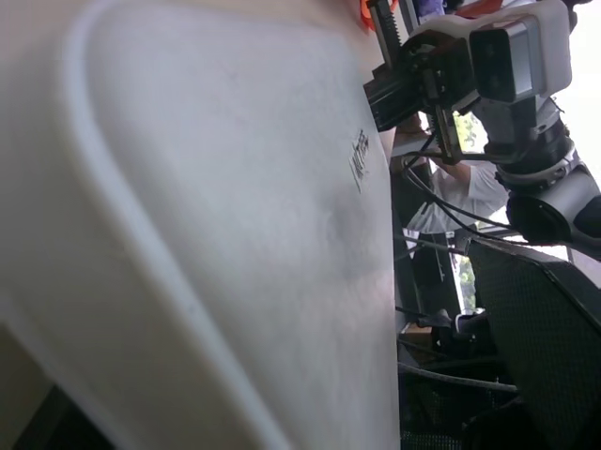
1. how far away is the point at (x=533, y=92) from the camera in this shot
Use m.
About 0.187 metres.
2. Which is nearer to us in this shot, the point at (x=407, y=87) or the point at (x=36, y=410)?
The point at (x=36, y=410).
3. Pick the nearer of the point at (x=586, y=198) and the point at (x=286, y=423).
The point at (x=286, y=423).
